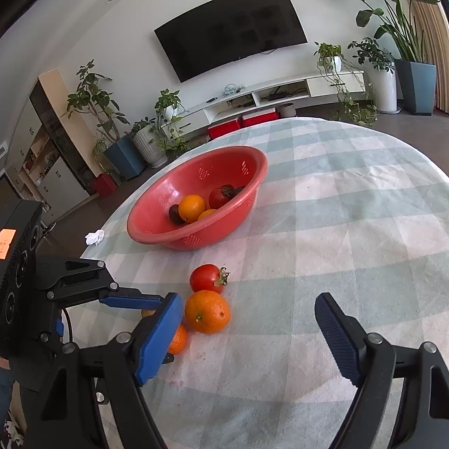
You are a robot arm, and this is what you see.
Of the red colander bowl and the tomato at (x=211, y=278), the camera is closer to the tomato.
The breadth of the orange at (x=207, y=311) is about 3.7 centimeters.
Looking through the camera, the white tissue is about 36.7 centimeters away.
